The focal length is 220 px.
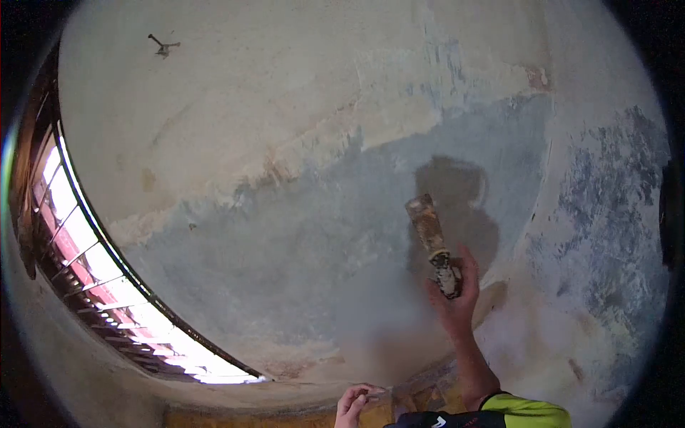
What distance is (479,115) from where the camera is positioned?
276 mm

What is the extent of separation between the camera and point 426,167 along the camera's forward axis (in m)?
0.308

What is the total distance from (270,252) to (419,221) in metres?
0.224

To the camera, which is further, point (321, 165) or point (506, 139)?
point (506, 139)

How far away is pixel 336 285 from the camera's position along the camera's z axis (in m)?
0.405

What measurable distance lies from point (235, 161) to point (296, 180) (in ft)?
0.269

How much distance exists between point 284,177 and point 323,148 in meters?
0.061

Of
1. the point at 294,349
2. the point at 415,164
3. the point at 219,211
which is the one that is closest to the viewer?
the point at 219,211

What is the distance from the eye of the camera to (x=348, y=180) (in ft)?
0.953

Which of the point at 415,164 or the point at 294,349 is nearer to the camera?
the point at 415,164

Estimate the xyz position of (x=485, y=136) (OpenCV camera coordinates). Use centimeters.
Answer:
(24.5, -13.5, 29.9)

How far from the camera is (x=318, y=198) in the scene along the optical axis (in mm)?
294

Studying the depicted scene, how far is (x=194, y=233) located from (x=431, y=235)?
1.129 feet

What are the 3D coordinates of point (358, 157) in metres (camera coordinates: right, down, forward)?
(0.020, -0.075, 0.276)

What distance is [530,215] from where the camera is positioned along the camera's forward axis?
469mm

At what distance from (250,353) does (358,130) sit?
2.086ft

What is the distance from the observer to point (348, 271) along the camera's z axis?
39.0cm

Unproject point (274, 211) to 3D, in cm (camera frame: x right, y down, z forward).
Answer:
(-9.3, -0.6, 28.8)

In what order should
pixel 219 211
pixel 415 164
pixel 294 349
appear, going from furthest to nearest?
pixel 294 349
pixel 415 164
pixel 219 211

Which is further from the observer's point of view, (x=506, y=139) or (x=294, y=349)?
(x=294, y=349)

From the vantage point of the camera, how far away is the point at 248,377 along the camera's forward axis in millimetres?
688

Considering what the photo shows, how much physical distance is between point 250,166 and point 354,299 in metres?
0.341

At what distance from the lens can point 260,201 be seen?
0.903 feet
